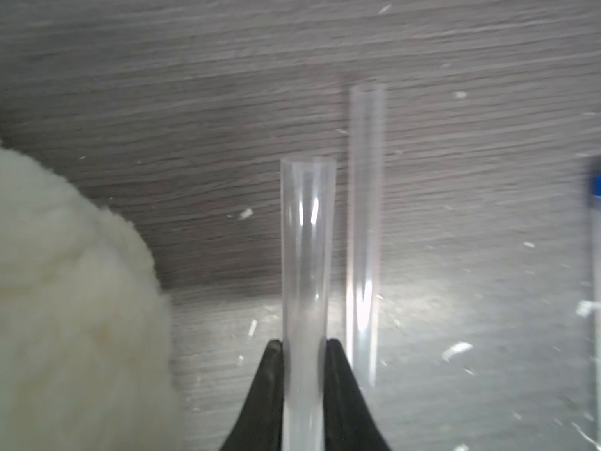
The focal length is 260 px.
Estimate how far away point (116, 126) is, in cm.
12.5
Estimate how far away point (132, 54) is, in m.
0.122
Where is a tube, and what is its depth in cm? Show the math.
Location: (368, 93)
Opposite edges: (347, 236), (380, 237)
Apparent span = sqrt((380 - 347)**2 + (237 - 236)**2) = 33 px
Real span ~ 1.7 cm
Depth = focal length * real span / apparent span = 260 * 1.7 / 33 = 13.4 cm
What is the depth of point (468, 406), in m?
0.146
